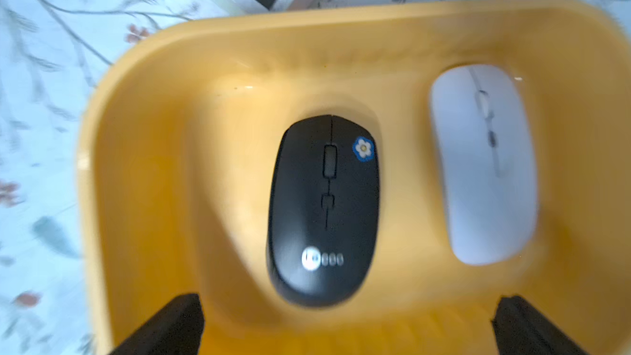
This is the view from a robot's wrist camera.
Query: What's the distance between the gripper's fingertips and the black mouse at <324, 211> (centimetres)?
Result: 6.6 cm.
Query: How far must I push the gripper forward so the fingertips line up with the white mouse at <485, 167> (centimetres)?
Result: 9.1 cm.
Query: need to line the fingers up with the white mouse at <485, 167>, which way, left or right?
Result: Right.
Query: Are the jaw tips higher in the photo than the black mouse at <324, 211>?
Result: No.
